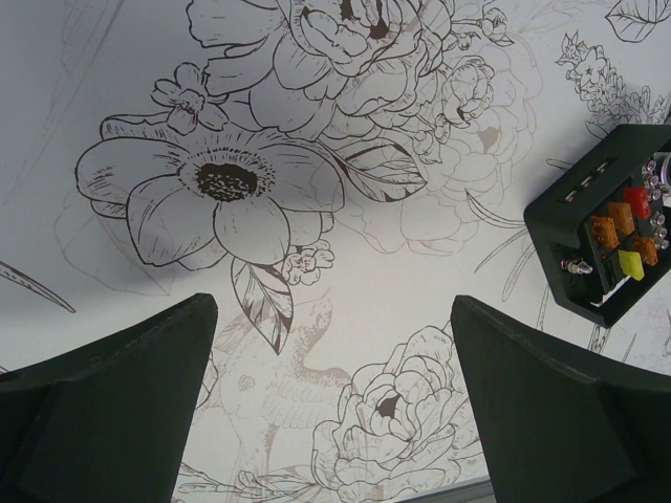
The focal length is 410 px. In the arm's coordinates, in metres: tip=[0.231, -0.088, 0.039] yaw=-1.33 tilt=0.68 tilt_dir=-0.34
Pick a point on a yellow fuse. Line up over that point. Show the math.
Yellow fuse: at (630, 259)
Where the gripper would land: (288, 269)
Offset right in the picture: about 0.192 m
Offset up in the picture: about -0.013 m, after correcting for the viewing angle (in raw pixels, the point is above the landing spot)
Picture right, in the arm's axes = (cos(yaw), sin(yaw)) = (cos(-1.33), sin(-1.33)) = (0.238, -0.971)
Picture up, in the arm's axes = (-sin(yaw), cos(yaw)) = (0.971, 0.238)
Move = offset right * picture right + offset up * picture up = 0.192 * (0.238, -0.971) + (-0.013) * (0.971, 0.238) = (0.033, -0.190) m
Goal = tip + move = (0.231, -0.088) + (0.033, -0.190) = (0.264, -0.278) m
Distance to move = sqrt(0.033^2 + (-0.190)^2) = 0.193 m
Lined up before the move (within 0.02 m)? 0.193 >= 0.02, so no
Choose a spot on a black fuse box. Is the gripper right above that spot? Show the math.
Black fuse box: at (598, 224)
Where the gripper would land: (288, 269)
Offset right in the picture: about 0.161 m
Offset up in the picture: about 0.010 m
Picture right, in the arm's axes = (cos(yaw), sin(yaw)) = (cos(-1.33), sin(-1.33)) = (0.238, -0.971)
Picture up, in the arm's axes = (-sin(yaw), cos(yaw)) = (0.971, 0.238)
Move = offset right * picture right + offset up * picture up = 0.161 * (0.238, -0.971) + 0.010 * (0.971, 0.238) = (0.048, -0.154) m
Goal = tip + move = (0.231, -0.088) + (0.048, -0.154) = (0.279, -0.242) m
Distance to move = sqrt(0.048^2 + (-0.154)^2) = 0.161 m
Lined up (within 0.02 m)? 0.161 >= 0.02, so no
